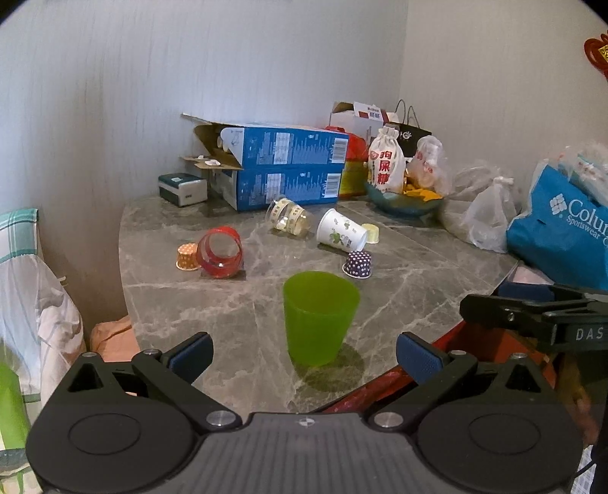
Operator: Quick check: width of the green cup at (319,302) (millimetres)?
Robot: 62 millimetres
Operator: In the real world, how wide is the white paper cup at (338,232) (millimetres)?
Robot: 57 millimetres
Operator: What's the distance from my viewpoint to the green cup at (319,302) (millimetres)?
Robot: 293 millimetres
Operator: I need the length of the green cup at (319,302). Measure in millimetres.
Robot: 97 millimetres
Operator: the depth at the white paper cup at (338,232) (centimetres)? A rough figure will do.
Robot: 49 centimetres
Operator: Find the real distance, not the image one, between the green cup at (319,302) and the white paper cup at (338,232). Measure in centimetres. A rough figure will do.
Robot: 23 centimetres
